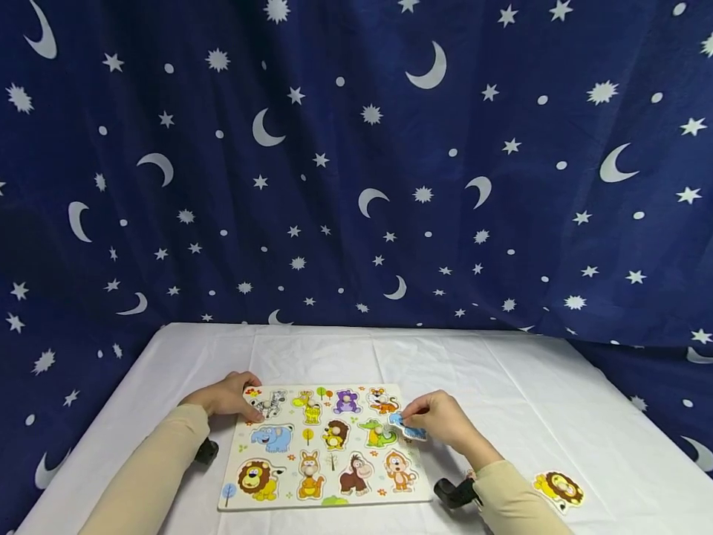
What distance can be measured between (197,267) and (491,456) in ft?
2.116

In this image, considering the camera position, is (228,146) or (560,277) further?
(560,277)

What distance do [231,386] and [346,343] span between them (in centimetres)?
30.4

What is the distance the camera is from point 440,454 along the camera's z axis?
55.4 centimetres

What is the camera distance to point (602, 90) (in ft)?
1.702

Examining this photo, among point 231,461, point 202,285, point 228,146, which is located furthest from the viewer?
point 202,285

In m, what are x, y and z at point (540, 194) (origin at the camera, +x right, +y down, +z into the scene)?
(0.331, -0.145, 0.629)

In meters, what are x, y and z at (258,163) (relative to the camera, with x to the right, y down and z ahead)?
(-0.179, -0.211, 0.617)

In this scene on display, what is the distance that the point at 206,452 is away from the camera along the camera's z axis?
18.70 inches

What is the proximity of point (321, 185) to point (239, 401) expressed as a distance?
435 millimetres

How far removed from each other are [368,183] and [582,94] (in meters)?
0.355

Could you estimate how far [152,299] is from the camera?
69.6 cm

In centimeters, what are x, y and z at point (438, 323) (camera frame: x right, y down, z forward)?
(20.4, 15.6, 86.4)

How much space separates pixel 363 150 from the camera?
0.586 m

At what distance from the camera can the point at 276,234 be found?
69.9 cm

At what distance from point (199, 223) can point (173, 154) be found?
0.148 metres

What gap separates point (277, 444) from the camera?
0.539 metres

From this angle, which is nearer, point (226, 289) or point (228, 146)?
point (228, 146)

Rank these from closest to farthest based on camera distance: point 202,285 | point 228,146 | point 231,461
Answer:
point 231,461 < point 228,146 < point 202,285

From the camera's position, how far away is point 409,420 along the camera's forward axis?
0.551m

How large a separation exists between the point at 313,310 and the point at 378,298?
16.0cm

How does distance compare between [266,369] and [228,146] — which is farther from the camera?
[266,369]

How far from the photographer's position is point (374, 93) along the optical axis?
54.1 cm
